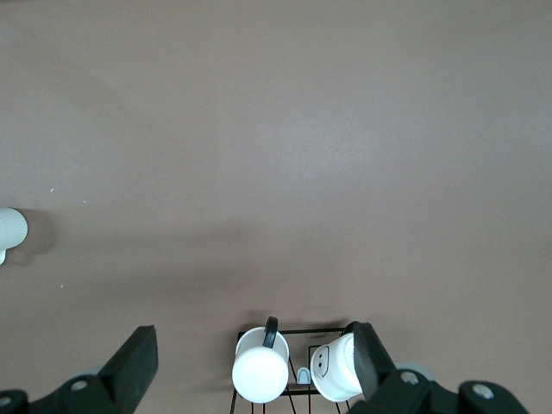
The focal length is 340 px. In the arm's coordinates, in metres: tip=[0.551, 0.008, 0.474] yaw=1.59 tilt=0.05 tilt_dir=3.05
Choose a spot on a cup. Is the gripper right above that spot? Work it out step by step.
Cup: pixel (260, 371)
Going straight down, the gripper lands at: (268, 223)
Error right in the image ≈ -0.015 m
Error up in the image ≈ -0.205 m
Image right, in the arm's axes = (cos(yaw), sin(yaw)) = (cos(1.59), sin(1.59)) = (-0.019, 1.000)
Image up, in the arm's axes = (-sin(yaw), cos(yaw)) = (-1.000, -0.019)
Move = error right · image right + error up · image up = -0.015 · (-0.019, 1.000) + (-0.205) · (-1.000, -0.019) = (0.205, -0.011) m
New position = tip + move = (0.551, 0.008) + (0.205, -0.011) = (0.756, -0.003) m
Distance to move = √(0.205² + (-0.011)²) = 0.205 m
Lined up (within 0.02 m)? 0.205 ≥ 0.02, so no
